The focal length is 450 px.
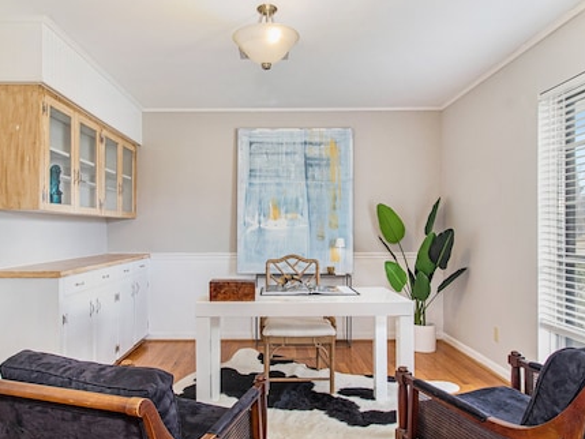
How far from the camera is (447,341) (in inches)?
188

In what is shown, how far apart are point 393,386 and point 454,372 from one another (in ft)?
2.58

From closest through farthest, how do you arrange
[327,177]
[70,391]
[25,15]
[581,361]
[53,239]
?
[70,391] → [581,361] → [25,15] → [53,239] → [327,177]

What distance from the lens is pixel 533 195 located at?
3303 mm

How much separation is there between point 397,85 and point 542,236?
5.98 ft

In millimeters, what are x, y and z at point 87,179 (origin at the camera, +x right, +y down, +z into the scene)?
(-1699, -333, 3665)

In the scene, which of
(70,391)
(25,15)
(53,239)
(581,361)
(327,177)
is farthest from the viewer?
(327,177)

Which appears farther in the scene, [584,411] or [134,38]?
[134,38]

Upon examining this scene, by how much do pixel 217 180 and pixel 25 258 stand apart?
7.18 feet

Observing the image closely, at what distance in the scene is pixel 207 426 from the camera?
171 cm

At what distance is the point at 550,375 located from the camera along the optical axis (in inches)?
54.4

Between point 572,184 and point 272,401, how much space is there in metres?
2.40

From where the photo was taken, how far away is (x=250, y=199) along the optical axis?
4.82 metres

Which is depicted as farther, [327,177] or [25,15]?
[327,177]

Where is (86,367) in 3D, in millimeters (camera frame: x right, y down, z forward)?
(-557, 400, 1179)

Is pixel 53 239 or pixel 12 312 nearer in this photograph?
pixel 12 312

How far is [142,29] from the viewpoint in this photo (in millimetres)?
2957

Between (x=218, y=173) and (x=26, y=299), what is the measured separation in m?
2.54

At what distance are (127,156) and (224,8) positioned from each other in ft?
7.82

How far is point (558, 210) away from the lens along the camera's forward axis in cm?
313

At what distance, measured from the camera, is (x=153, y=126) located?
4.90 metres

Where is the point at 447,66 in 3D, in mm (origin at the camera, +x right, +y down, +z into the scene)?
(1230, -1221, 3761)

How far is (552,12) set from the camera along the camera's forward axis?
2880 mm
